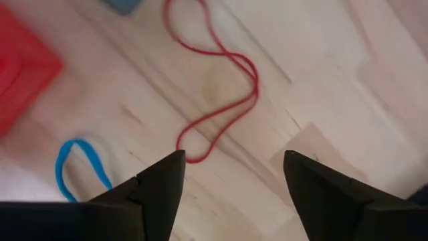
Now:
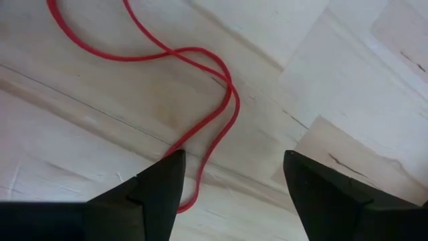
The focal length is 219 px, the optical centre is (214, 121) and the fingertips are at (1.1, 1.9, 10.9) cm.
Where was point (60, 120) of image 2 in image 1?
[142, 79]
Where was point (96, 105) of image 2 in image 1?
[167, 75]
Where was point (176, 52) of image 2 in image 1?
[229, 54]
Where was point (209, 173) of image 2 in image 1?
[223, 141]
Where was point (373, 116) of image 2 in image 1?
[350, 132]
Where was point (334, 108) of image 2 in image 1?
[322, 119]
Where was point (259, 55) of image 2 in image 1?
[279, 70]
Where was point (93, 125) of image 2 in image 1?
[161, 88]
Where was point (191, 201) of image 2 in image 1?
[204, 156]
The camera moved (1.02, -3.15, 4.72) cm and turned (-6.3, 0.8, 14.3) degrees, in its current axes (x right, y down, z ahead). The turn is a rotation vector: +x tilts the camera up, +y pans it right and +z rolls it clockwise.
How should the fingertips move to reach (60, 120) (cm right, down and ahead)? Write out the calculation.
In image 1: (142, 79)
Lens distortion: small
Corrected for the turn = (142, 79) rotated by (6.3, -0.8, -14.3) degrees = (125, 74)
Shift in x = 125 - 60 = 65 px
Pixels from centre = 125 - 214 = -89 px
Depth = (focal length * move right - pixels from centre * move ahead) / shift = (219 * 1.02 - (-89) * 4.72) / 65 = (223.38 - (-420.08)) / 65 = 643.46 / 65 = 9.9 cm
Right of the camera = (x - centre x) * depth / focal length = (60 - 214) * 9.9 / 219 = -7.0 cm
Down from the camera = (y - centre y) * depth / focal length = (120 - 121) * 9.9 / 219 = 0.0 cm
Offset = (right, down, depth) - fingertips = (-7.0, 0.0, 9.9) - (1.1, 1.9, 10.9) = (-8.1, -1.9, -1.0) cm
Is that point where the fingertips would close? no
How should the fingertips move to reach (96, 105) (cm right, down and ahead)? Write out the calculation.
In image 1: (167, 75)
Lens distortion: small
Corrected for the turn = (167, 75) rotated by (6.3, -0.8, -14.3) degrees = (149, 63)
Shift in x = 149 - 96 = 53 px
Pixels from centre = 149 - 214 = -65 px
Depth = (focal length * move right - pixels from centre * move ahead) / shift = (219 * 1.02 - (-65) * 4.72) / 53 = (223.38 - (-306.8)) / 53 = 530.18 / 53 = 10.0 cm
Right of the camera = (x - centre x) * depth / focal length = (96 - 214) * 10.0 / 219 = -5.4 cm
Down from the camera = (y - centre y) * depth / focal length = (105 - 121) * 10.0 / 219 = -0.7 cm
Offset = (right, down, depth) - fingertips = (-5.4, -0.7, 10.0) - (1.1, 1.9, 10.9) = (-6.5, -2.6, -0.9) cm
Is that point where the fingertips would close? no
